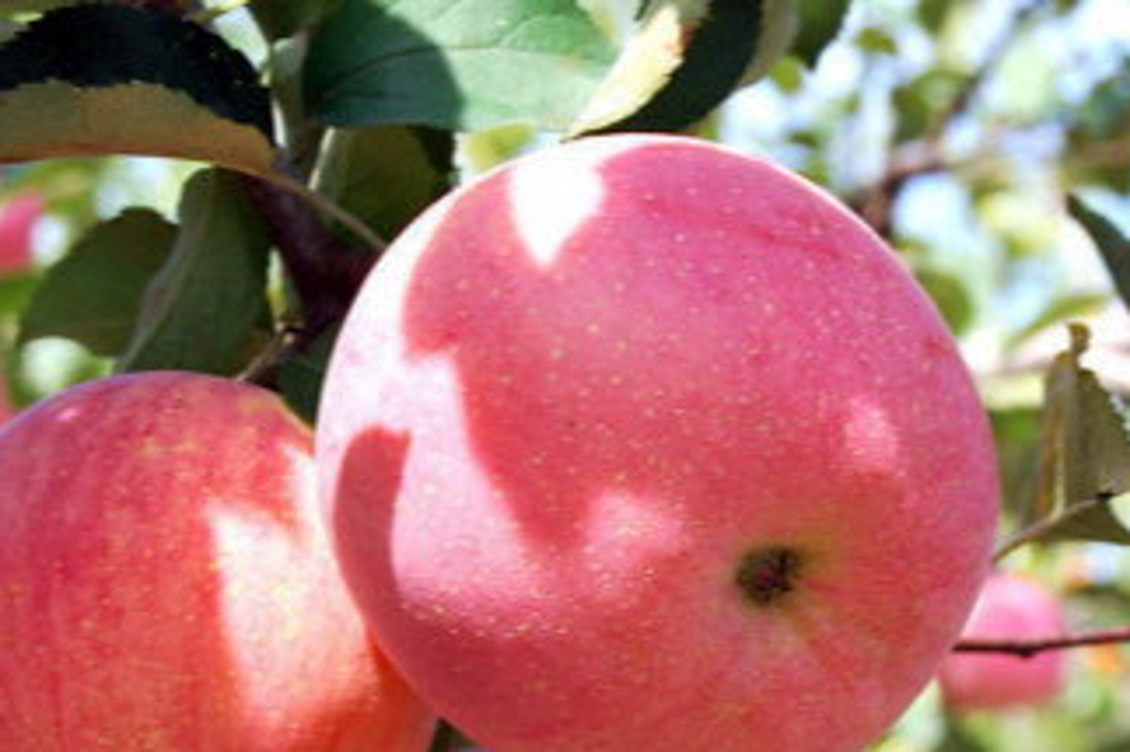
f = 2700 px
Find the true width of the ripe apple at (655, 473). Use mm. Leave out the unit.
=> 84
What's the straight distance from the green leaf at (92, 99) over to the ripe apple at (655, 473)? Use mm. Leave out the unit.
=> 92
